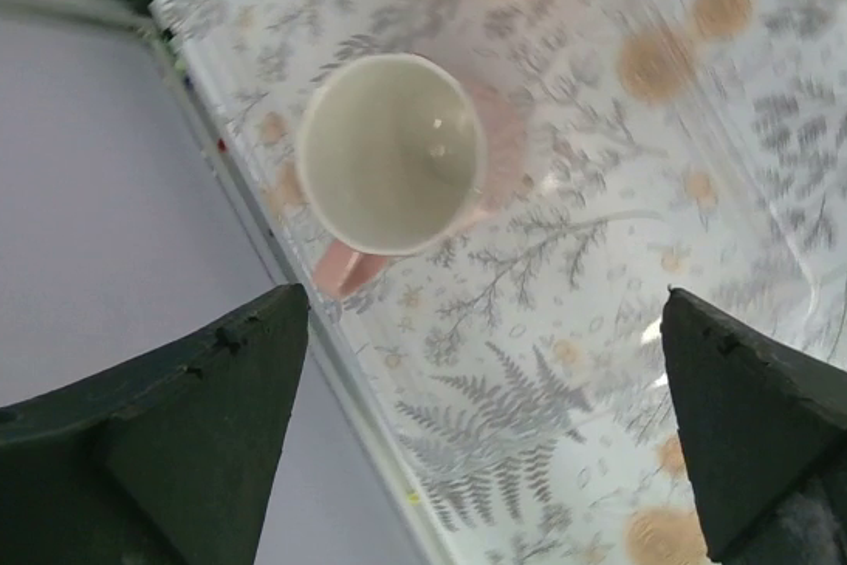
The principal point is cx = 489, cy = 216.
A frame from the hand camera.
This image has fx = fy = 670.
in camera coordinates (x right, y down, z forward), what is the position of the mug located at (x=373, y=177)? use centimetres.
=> [-5.5, -1.8, 31.6]
